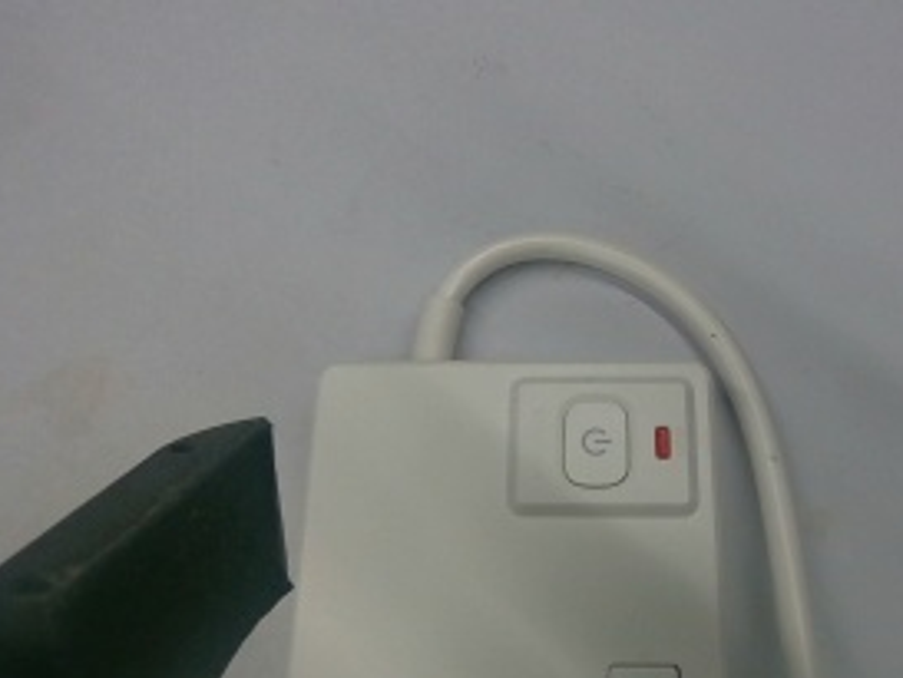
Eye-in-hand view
Question: If the button near (593, 421) were shoved to the left across the picture, would it head toward the middle or the edge?
Answer: the middle

Question: If you were aiming the camera, would you swing it left or right to put the button near (593, 421) dead centre?
Answer: right

Question: To drag a selection box from the center of the power strip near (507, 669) to the center of the button near (593, 421) in top-origin pixel coordinates, would the y displacement be negative or positive?
Answer: negative

